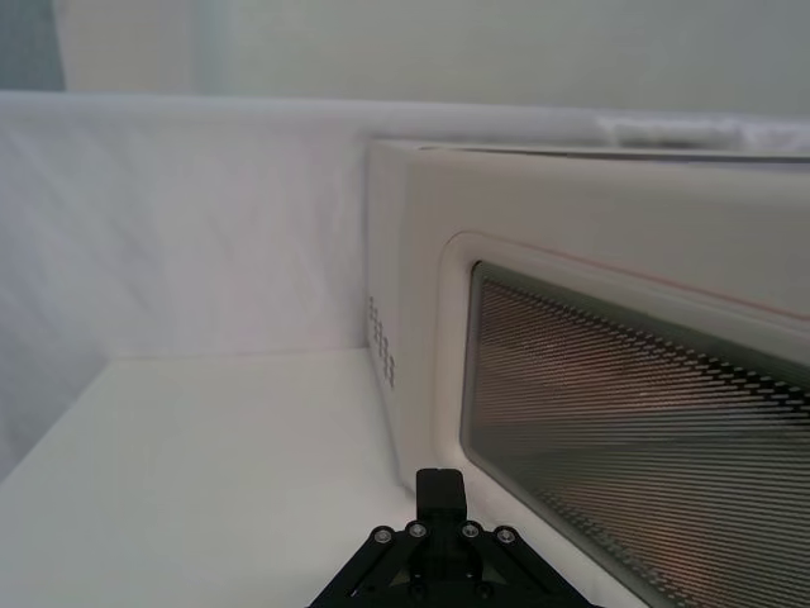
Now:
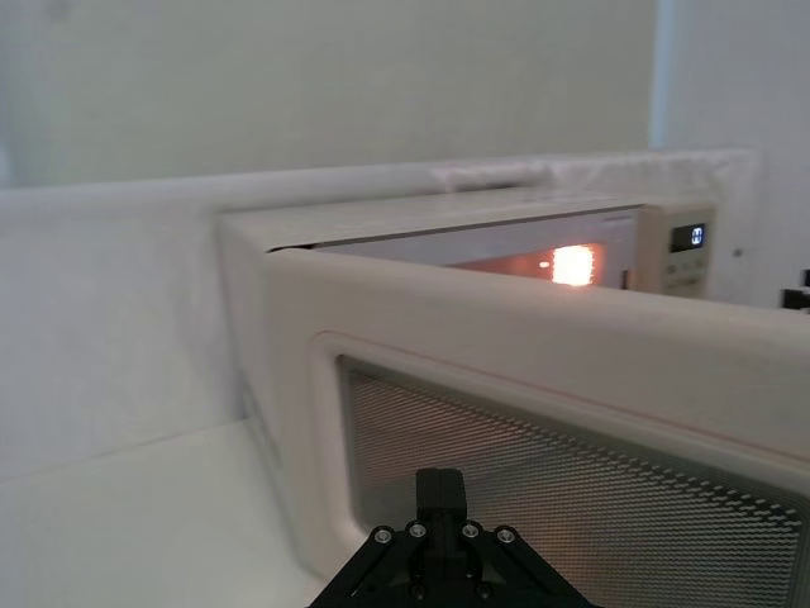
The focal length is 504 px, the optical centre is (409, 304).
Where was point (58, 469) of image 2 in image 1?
[201, 358]
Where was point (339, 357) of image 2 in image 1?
[475, 265]
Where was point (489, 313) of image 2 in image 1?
[666, 204]
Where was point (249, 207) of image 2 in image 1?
[401, 135]
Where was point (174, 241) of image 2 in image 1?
[326, 160]
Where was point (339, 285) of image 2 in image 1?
[488, 179]
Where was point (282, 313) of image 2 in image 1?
[422, 212]
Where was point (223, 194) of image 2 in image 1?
[378, 119]
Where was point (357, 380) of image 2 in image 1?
[490, 292]
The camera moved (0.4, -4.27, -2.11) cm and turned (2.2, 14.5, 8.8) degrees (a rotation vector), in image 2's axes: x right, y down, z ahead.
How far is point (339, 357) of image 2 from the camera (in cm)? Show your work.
In image 1: (475, 265)
Lens distortion: small
With the camera's turn undone = (475, 265) rotated by (-2.2, -14.5, -8.8) degrees = (342, 285)
Disparity in y = 285 - 357 = -72 px
Pixels from centre = 285 - 304 = -19 px
Depth = (focal length * move down - pixels from centre * move ahead) / disparity = (504 * (-4.27) - (-19) * (-2.11)) / (-72) = (-2152.08 - 40.09) / (-72) = -2192.17 / (-72) = 30.4 cm
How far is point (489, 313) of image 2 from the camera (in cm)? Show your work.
In image 1: (666, 204)
Lens distortion: small
With the camera's turn undone = (666, 204) rotated by (-2.2, -14.5, -8.8) degrees = (505, 206)
Disparity in y = 206 - 313 = -107 px
Pixels from centre = 206 - 304 = -98 px
Depth = (focal length * move down - pixels from centre * move ahead) / disparity = (504 * (-4.27) - (-98) * (-2.11)) / (-107) = (-2152.08 - 206.78) / (-107) = -2358.86 / (-107) = 22.0 cm
